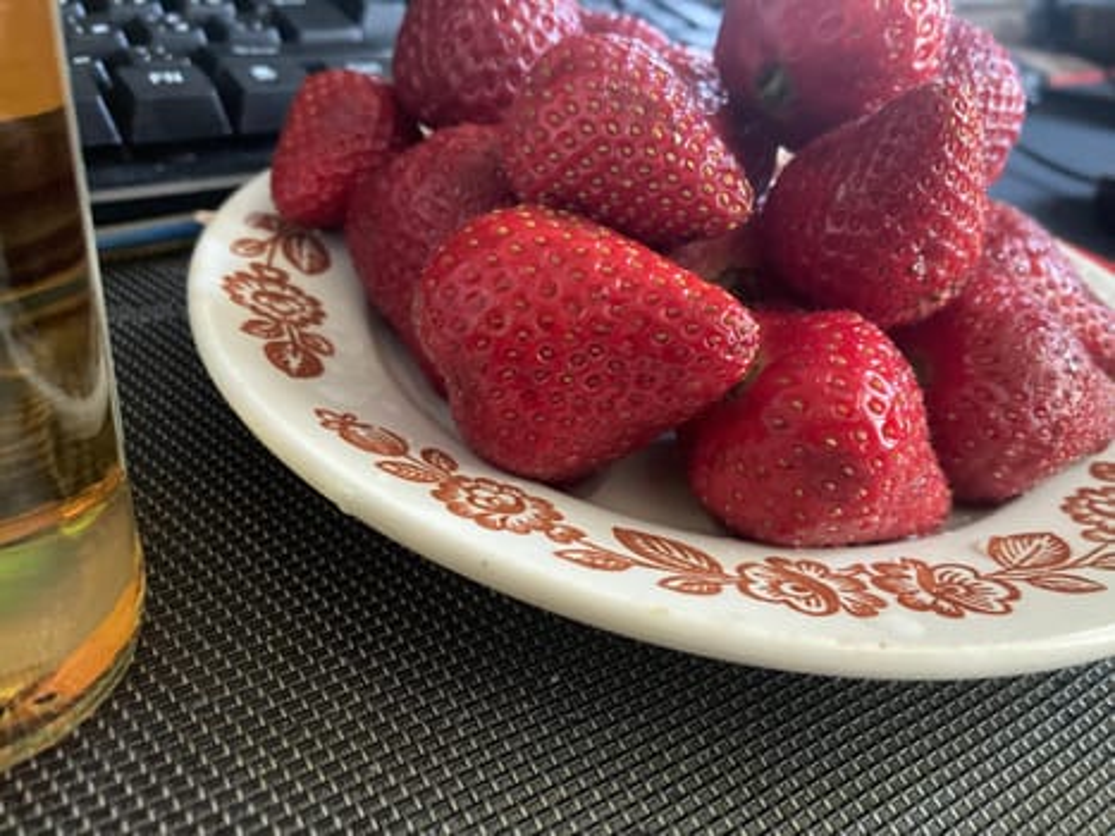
[request] Measure longest side of the keyboard key located at (x=168, y=103). Measure in cm.
[reply] 1.8 cm
[request] Out of the keyboard key located at (x=168, y=103) and the strawberry located at (x=571, y=340), which one is the farther away?
[reply] The keyboard key
[request] Let's figure out how wide the strawberry located at (x=571, y=340) is. Measure in cm.
[reply] 3.8 cm
[request] How distant is the keyboard key located at (x=168, y=103) from the strawberry located at (x=571, y=340)? Measure in cm.
[reply] 10.3 cm
